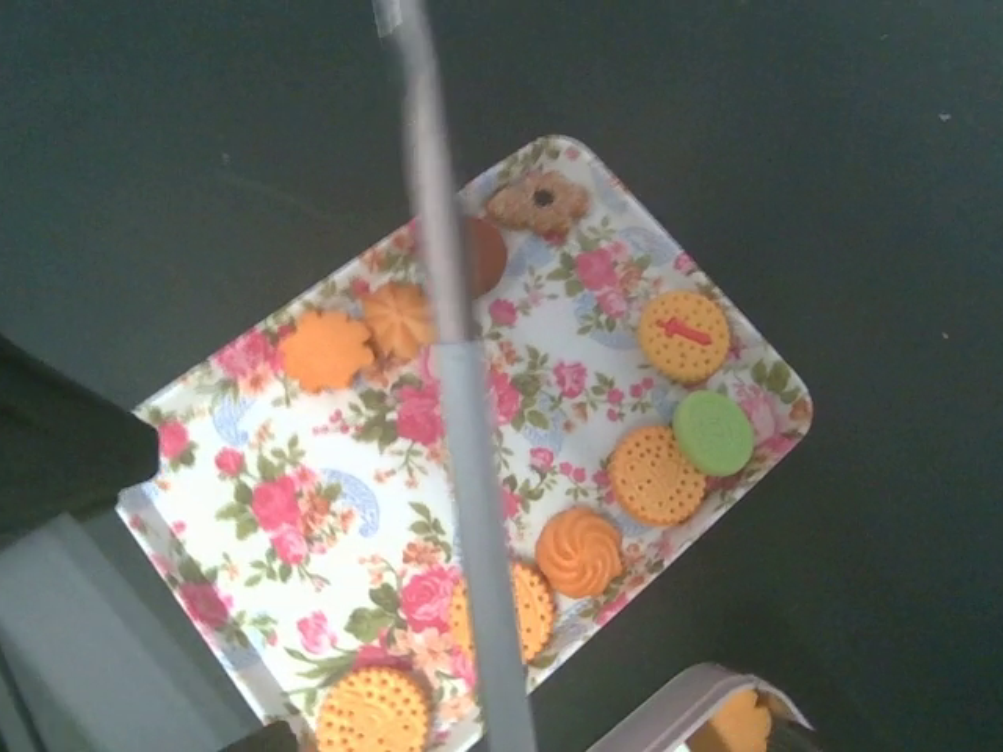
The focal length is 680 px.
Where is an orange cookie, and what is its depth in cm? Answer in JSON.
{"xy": [682, 320], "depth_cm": 34.9}
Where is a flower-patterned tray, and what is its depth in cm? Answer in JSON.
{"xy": [290, 520], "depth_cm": 32.0}
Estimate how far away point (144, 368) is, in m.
0.34
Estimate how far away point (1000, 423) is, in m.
0.37
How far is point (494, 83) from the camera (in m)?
0.40
